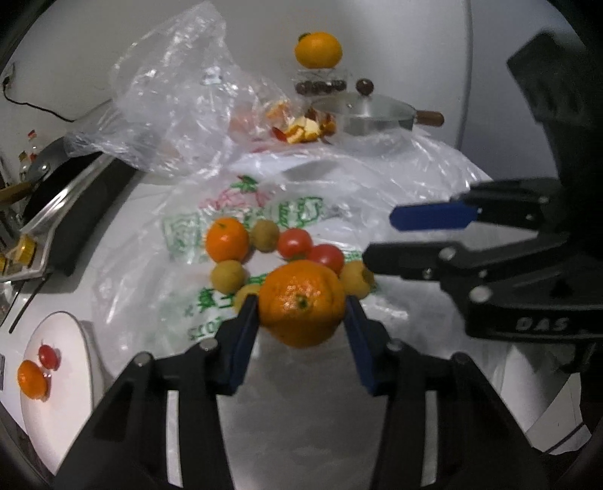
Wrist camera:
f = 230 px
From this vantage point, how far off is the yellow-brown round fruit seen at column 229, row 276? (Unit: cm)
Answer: 16.5 cm
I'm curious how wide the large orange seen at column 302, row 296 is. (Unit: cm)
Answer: 4.2 cm
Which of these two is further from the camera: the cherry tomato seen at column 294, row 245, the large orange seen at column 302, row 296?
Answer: the cherry tomato
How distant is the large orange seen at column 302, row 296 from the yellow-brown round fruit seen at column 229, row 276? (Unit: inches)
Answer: 3.3 in
